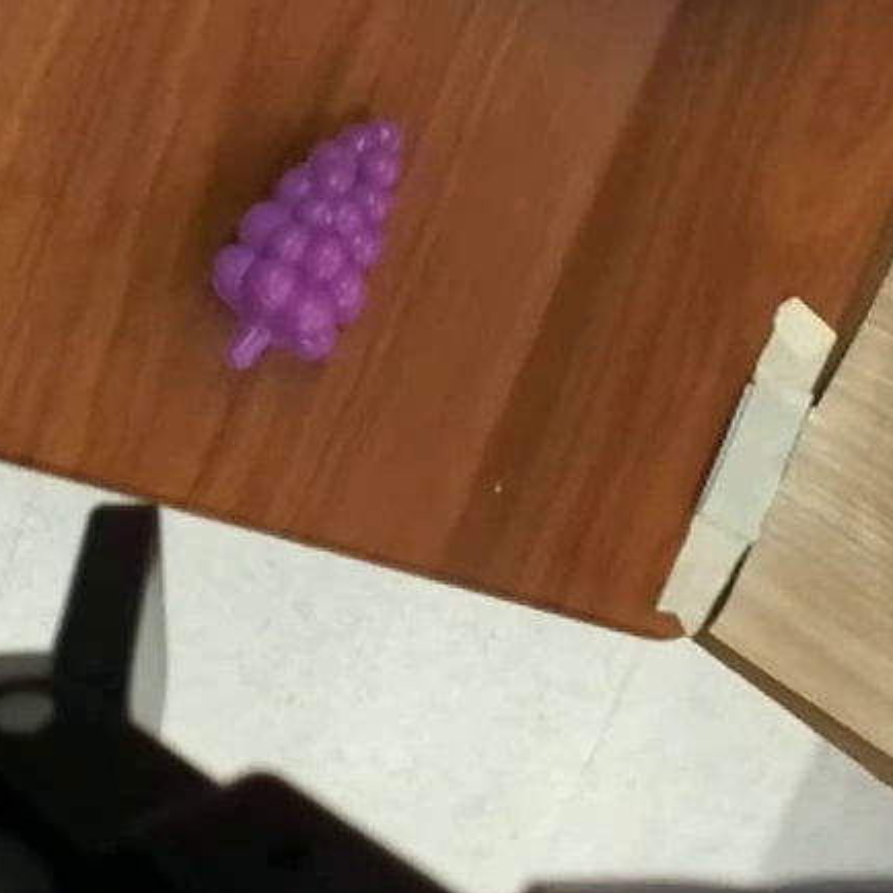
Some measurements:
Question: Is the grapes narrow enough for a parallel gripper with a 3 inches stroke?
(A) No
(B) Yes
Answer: B

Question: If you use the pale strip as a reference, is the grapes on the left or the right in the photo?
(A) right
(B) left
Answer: B

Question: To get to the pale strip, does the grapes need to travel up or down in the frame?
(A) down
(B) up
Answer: A

